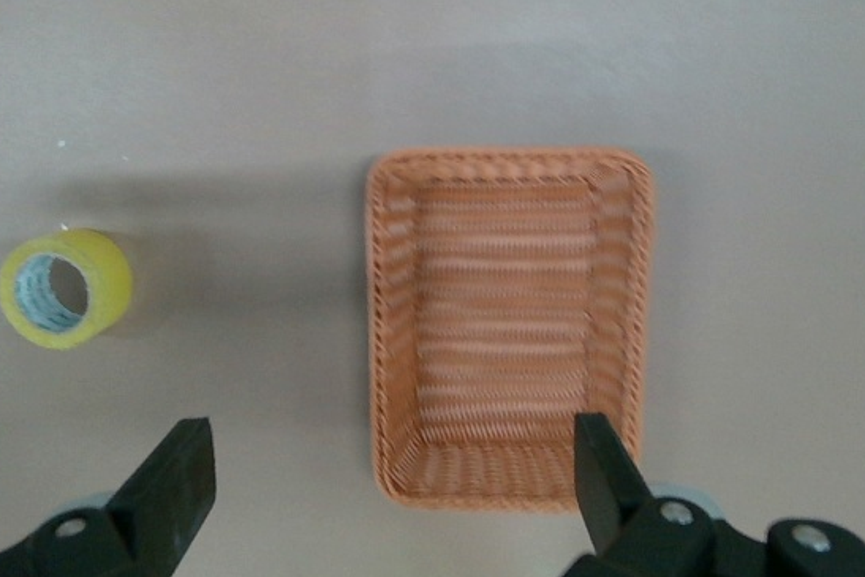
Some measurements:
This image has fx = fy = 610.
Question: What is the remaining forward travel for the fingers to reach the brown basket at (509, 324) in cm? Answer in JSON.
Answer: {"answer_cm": 42.2}

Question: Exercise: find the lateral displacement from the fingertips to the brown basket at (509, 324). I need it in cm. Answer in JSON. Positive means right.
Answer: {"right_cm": 8.7}

